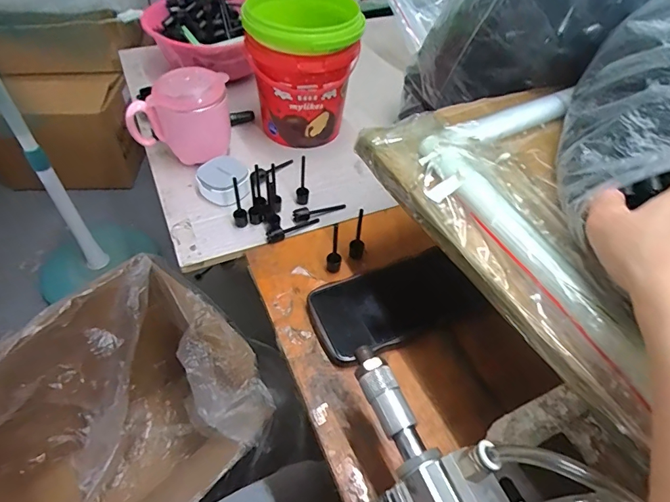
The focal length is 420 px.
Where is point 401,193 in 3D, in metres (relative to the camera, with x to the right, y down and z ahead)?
(0.050, -0.043, 0.319)

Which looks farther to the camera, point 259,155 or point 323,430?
point 259,155

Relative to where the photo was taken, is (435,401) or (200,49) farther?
(200,49)

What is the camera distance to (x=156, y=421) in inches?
36.41

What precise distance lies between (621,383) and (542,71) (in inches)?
12.29

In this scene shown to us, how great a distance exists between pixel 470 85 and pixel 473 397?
1.015 feet

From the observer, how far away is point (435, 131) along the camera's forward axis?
1.113 feet

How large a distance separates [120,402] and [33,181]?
3.405 ft

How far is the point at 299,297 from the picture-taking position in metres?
0.41

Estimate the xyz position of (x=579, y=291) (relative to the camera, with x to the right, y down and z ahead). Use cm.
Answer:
(13.6, 2.2, 23.5)

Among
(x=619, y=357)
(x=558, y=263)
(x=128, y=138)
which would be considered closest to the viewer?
(x=619, y=357)

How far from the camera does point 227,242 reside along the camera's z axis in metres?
0.44

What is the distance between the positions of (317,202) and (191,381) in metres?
0.40

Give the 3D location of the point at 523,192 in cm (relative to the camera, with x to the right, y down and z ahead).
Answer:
(13.4, -4.2, 30.1)

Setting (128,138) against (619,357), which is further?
(128,138)

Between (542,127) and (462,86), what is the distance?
0.12 meters

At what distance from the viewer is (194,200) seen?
48.3 cm

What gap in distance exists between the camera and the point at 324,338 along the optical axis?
37.0 centimetres

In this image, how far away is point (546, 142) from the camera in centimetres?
35.6

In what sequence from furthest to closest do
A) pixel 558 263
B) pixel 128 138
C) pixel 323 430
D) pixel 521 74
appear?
pixel 128 138
pixel 521 74
pixel 323 430
pixel 558 263

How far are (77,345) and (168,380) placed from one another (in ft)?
0.75

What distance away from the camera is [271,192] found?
1.473ft

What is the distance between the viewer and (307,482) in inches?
22.43
